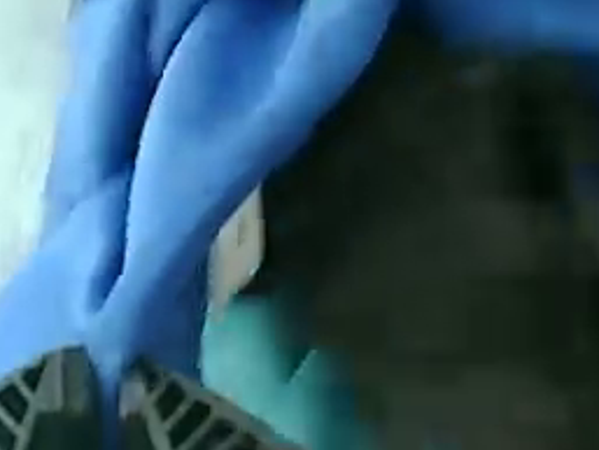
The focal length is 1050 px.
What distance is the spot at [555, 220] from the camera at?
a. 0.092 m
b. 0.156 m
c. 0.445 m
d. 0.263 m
d
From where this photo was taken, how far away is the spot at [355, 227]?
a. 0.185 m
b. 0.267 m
b
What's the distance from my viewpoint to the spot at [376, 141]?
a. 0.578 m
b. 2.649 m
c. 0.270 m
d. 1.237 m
c
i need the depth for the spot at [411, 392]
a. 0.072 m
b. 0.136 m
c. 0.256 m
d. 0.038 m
c
